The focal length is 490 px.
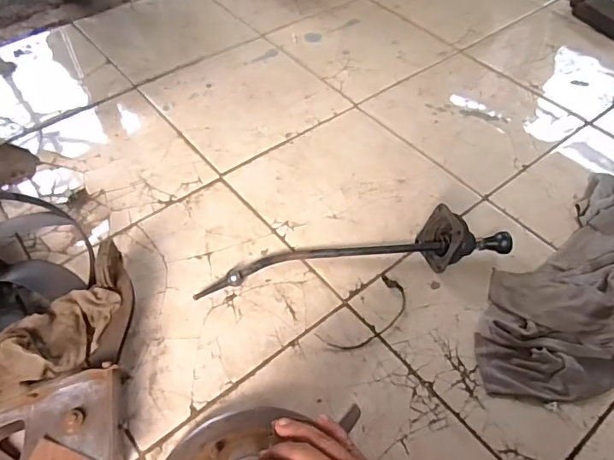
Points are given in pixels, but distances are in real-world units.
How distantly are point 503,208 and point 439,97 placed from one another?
0.358 metres

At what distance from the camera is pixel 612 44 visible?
1.359 metres

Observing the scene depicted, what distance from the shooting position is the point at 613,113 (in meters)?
1.193

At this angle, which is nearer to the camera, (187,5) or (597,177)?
(597,177)

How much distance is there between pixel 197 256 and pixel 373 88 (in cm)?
64.3

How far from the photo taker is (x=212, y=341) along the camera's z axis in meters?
0.825

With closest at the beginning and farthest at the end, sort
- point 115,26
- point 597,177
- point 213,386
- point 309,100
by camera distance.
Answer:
point 213,386, point 597,177, point 309,100, point 115,26

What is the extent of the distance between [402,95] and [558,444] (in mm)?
834

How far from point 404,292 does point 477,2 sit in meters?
1.040

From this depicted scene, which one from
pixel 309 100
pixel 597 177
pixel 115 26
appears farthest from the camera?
pixel 115 26

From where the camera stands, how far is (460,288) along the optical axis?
2.952 ft

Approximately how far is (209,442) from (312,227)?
17.34 inches

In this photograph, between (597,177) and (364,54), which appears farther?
(364,54)

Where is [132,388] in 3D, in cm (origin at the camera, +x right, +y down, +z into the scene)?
(-27.4, 25.0, 77.0)

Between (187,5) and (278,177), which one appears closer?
(278,177)

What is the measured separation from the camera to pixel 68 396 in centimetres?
68.9

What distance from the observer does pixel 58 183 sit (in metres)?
1.026

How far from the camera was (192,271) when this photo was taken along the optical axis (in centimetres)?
91.3

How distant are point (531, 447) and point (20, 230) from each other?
0.970 meters

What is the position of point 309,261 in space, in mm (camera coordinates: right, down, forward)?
(4, 59, 927)

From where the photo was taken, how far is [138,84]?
1216mm

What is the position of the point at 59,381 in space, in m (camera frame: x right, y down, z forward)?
(-0.355, 0.218, 0.703)

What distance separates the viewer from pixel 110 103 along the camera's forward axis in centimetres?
117.3
